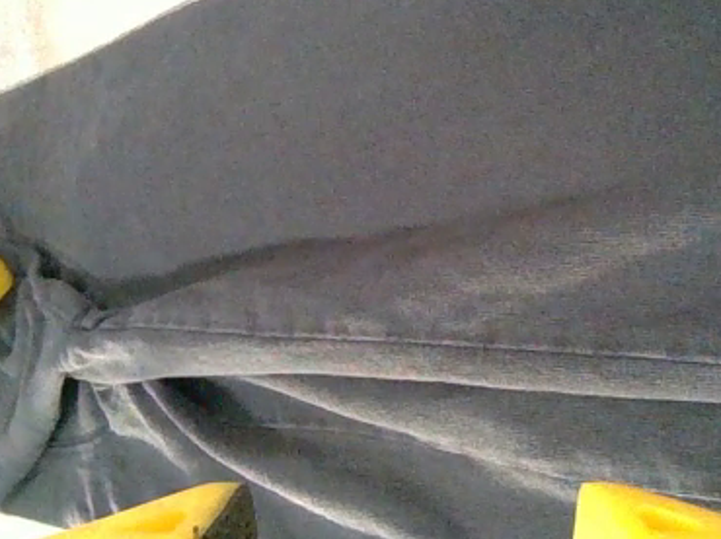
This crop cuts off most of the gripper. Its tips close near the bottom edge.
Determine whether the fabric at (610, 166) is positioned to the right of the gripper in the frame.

Yes.

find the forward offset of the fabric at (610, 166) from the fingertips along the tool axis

112 mm in the pointing direction.

